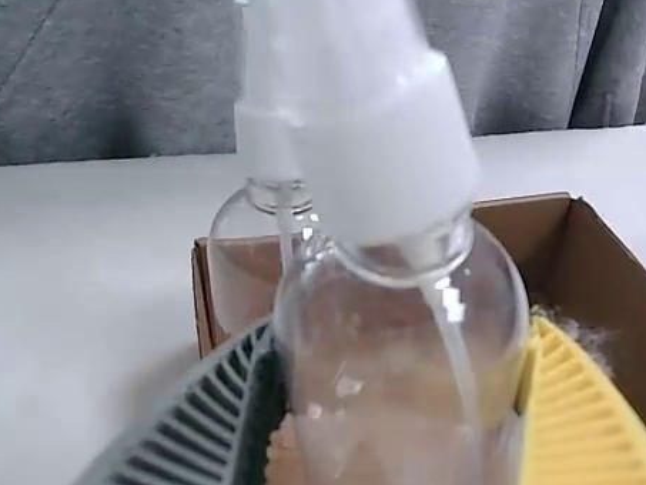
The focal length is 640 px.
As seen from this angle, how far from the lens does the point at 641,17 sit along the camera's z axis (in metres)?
0.419

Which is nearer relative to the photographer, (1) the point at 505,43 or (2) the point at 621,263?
(2) the point at 621,263

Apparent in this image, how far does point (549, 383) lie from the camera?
0.109 metres

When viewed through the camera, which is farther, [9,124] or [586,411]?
[9,124]

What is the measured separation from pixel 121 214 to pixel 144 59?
0.094 m

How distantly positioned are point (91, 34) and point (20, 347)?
182 millimetres

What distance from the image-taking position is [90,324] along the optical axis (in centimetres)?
32.1

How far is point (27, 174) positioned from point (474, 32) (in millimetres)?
303

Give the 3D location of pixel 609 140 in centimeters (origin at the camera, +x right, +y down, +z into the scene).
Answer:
(21.6, -7.7, 47.6)

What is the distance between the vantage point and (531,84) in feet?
1.450

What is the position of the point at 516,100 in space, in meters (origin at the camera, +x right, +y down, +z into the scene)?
(0.138, -0.101, 0.451)

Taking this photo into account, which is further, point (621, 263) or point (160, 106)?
point (160, 106)

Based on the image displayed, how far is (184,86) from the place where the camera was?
0.406 metres

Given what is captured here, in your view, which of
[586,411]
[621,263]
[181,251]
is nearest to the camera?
[586,411]

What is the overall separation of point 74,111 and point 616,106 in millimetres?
377

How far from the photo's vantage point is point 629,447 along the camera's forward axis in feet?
0.301

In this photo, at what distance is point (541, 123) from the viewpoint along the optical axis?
475mm

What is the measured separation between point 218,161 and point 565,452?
378 mm

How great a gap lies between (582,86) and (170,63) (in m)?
0.293

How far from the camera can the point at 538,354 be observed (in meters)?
0.116

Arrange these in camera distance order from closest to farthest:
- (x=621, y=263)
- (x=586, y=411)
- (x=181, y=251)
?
(x=586, y=411), (x=621, y=263), (x=181, y=251)

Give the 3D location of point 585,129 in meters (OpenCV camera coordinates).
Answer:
(0.204, -0.088, 0.491)

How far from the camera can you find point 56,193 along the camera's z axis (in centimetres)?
41.5
